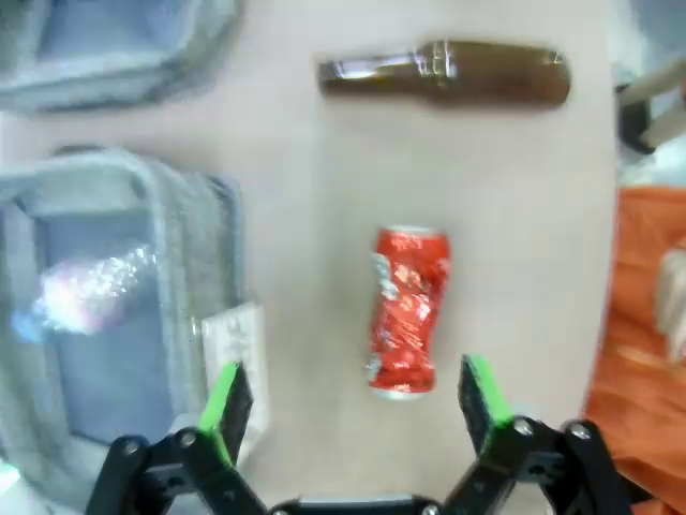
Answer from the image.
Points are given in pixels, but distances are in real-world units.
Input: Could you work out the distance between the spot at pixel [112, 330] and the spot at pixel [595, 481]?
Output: 33.9 cm
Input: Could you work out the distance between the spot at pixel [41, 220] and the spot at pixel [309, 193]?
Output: 24.3 cm
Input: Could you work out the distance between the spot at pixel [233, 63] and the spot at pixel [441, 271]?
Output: 22.6 cm
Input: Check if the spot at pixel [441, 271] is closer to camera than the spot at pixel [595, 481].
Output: no
